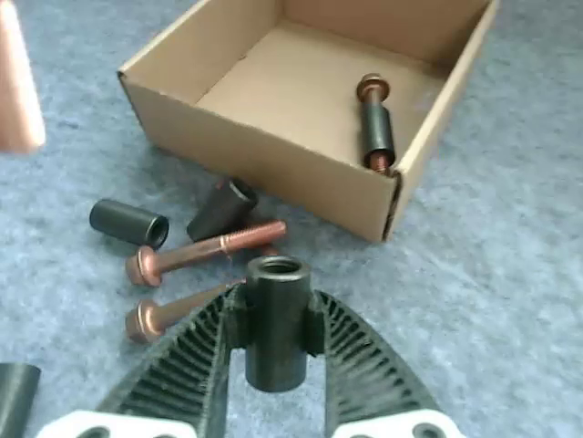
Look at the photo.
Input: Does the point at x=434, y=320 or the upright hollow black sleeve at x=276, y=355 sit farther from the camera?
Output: The point at x=434, y=320.
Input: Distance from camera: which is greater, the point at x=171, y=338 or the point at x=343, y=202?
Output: The point at x=343, y=202.
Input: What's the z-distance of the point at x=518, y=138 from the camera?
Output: 9.5 in.
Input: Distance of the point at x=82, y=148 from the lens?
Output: 9.8 in.
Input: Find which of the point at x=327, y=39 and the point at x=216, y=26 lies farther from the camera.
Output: The point at x=327, y=39.
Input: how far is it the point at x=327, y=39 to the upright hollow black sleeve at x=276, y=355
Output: 9.8 in.
